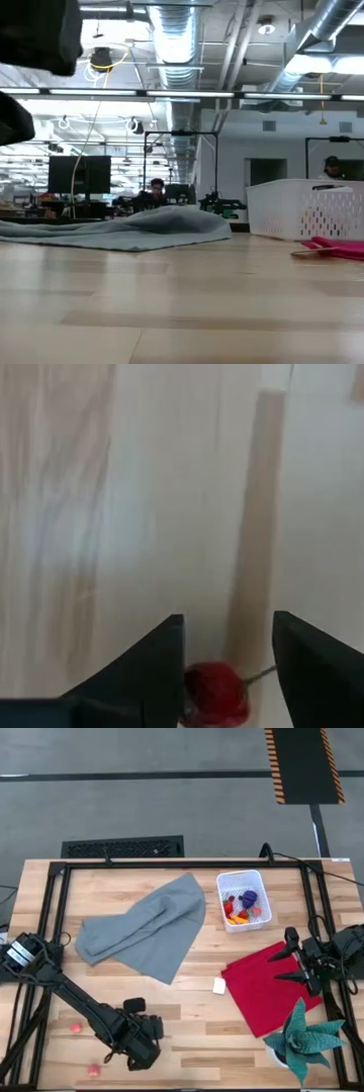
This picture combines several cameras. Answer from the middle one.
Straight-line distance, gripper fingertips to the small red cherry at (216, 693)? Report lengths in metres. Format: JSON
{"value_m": 0.019}
